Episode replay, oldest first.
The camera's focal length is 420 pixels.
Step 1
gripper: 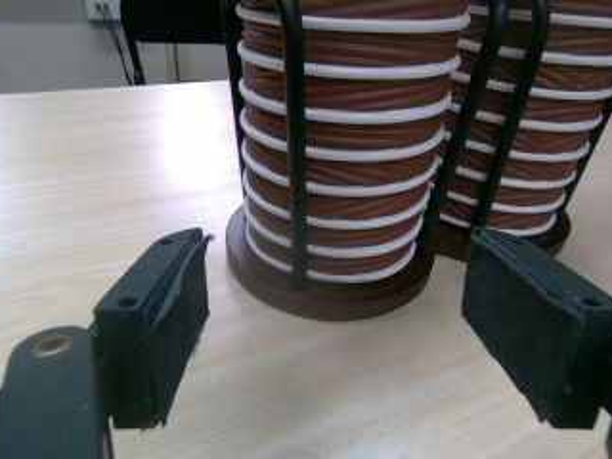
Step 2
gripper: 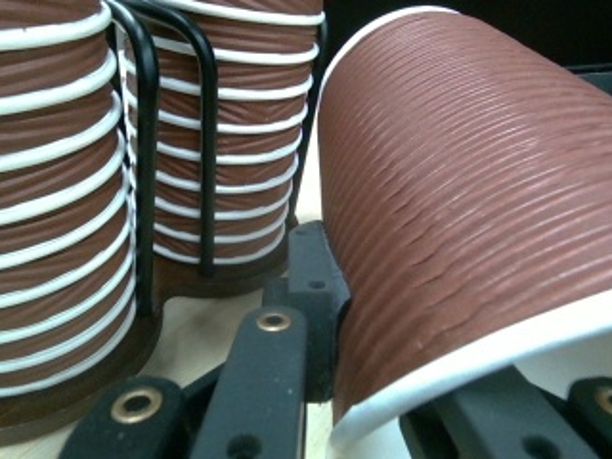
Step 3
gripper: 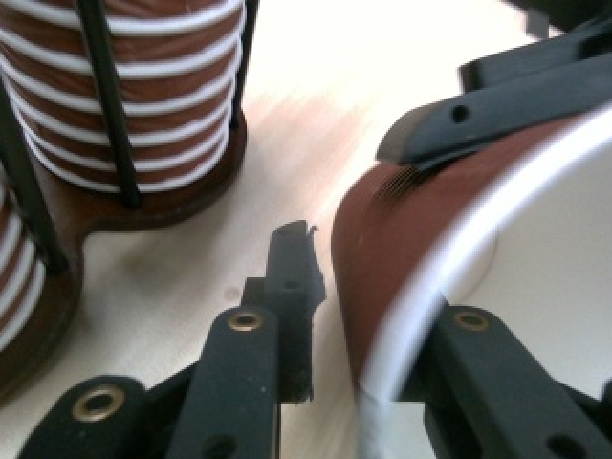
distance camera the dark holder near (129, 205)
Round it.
7 inches
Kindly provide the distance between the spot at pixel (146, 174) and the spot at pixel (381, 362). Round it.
5 inches
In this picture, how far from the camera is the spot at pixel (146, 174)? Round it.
6 inches
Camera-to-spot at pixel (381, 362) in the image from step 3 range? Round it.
3 inches
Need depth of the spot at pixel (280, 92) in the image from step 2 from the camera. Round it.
7 inches
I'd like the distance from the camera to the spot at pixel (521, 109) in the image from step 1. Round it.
7 inches
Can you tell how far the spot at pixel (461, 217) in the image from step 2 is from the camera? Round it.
3 inches
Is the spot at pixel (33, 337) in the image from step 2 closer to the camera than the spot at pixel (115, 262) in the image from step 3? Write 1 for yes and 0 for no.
1
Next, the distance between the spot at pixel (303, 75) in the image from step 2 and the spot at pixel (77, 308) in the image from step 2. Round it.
5 inches
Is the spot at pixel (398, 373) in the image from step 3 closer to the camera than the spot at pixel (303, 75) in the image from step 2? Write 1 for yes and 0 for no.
1
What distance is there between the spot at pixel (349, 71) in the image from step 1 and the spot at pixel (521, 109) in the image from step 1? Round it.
4 inches
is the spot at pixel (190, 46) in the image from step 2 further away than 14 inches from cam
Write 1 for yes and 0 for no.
0
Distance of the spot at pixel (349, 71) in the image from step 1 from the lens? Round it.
5 inches
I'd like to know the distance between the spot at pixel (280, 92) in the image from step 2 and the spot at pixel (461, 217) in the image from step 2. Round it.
5 inches
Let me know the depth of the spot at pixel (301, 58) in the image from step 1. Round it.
5 inches
